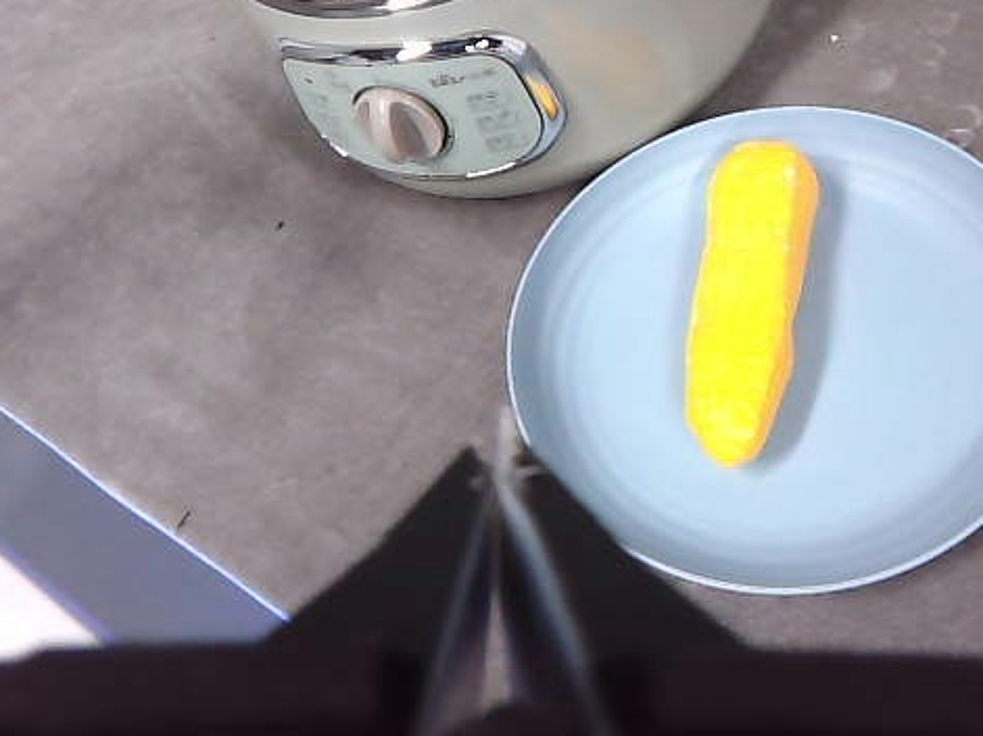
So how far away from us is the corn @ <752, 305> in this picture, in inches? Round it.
About 13in.
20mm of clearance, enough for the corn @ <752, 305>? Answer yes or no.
No
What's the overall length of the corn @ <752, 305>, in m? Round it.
I make the corn @ <752, 305> about 0.13m.
